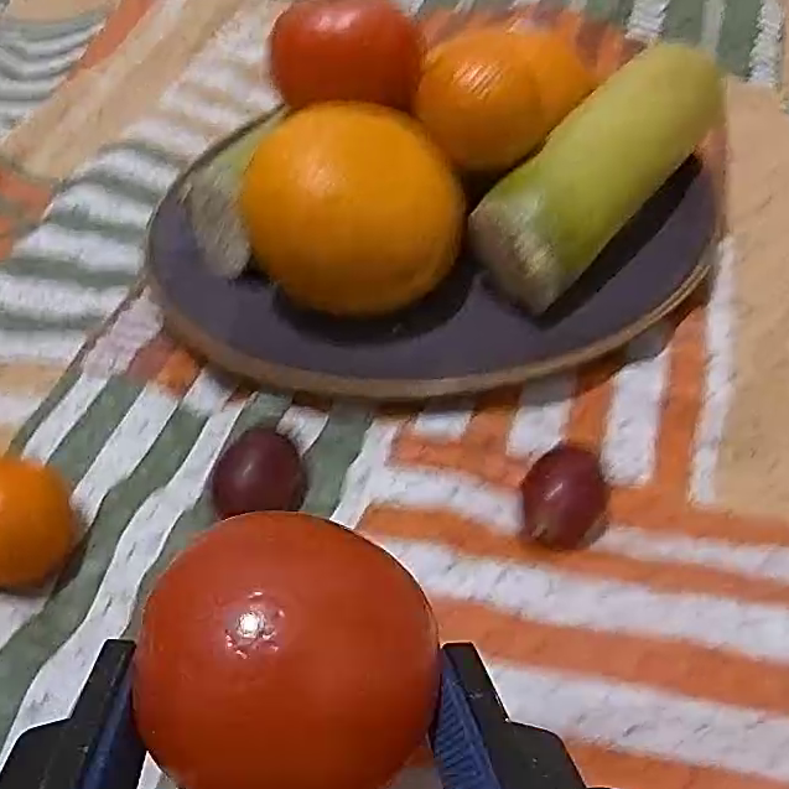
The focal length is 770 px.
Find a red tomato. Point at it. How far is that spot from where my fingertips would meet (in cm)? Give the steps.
Where the fingertips would meet: at (289, 689), depth ≈ 12.9 cm
Red tomato: at (287, 673), depth ≈ 9.4 cm
Ahead = object depth - fingertip depth = 9.4 - 12.9 = -3.5 cm
Right of the fingertips ≈ -0.1 cm
Down from the fingertips ≈ -1.2 cm
Total distance = sqrt(ahead^2 + right^2 + down^2) = sqrt((-3.5)^2 + (-0.1)^2 + (-1.2)^2) = 3.7 cm
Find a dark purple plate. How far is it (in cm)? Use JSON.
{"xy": [460, 342], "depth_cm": 20.3}
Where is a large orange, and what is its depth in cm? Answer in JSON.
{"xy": [349, 203], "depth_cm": 18.8}
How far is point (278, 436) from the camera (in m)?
0.18
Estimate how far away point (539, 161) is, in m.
0.19
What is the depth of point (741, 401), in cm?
17.0
